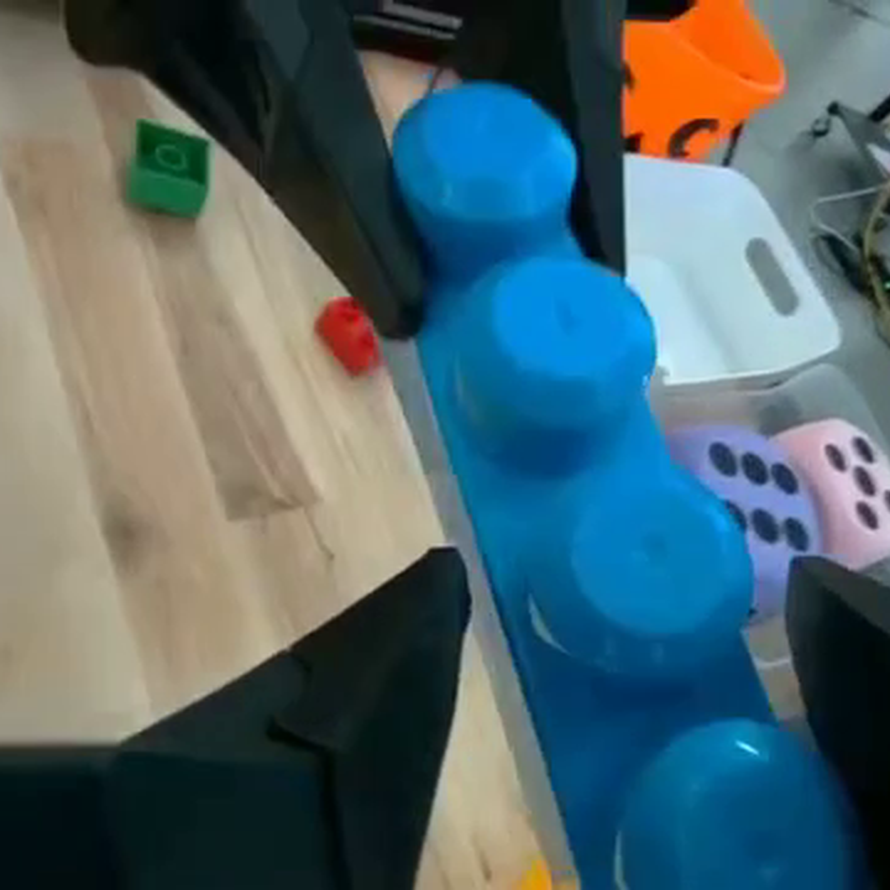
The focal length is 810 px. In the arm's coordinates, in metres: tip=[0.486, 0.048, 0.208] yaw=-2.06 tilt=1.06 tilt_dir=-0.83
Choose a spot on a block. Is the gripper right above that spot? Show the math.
Block: at (564, 423)
Going straight down, the gripper lands at: (630, 585)
Error right in the picture: about -0.016 m
Error up in the picture: about 0.014 m
Picture right, in the arm's axes = (cos(yaw), sin(yaw)) = (cos(-2.06), sin(-2.06)) = (-0.470, -0.883)
Picture up, in the arm's axes = (-sin(yaw), cos(yaw)) = (0.883, -0.470)
Move = error right * picture right + error up * picture up = -0.016 * (-0.470, -0.883) + 0.014 * (0.883, -0.470) = (0.020, 0.008) m
New position = tip + move = (0.486, 0.048) + (0.020, 0.008) = (0.506, 0.056) m
Distance to move = sqrt(0.020^2 + 0.008^2) = 0.022 m
Lined up (within 0.02 m)? 0.022 >= 0.02, so no
